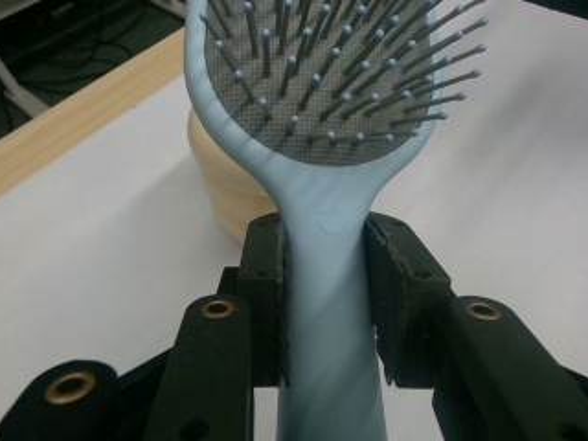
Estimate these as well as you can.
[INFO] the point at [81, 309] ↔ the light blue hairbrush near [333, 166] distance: 253 millimeters
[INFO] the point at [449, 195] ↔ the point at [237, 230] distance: 169 millimeters
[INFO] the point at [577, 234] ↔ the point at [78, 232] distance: 379 millimeters
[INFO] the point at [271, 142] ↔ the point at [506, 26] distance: 461 millimeters
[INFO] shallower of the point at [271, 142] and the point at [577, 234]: The point at [271, 142]
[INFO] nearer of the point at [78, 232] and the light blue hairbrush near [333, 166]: The light blue hairbrush near [333, 166]
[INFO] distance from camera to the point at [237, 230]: 276 millimeters
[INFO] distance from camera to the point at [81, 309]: 275 millimeters
